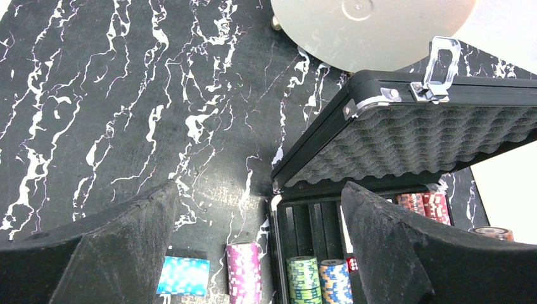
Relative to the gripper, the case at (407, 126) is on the right.
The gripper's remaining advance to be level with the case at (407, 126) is 98 mm.
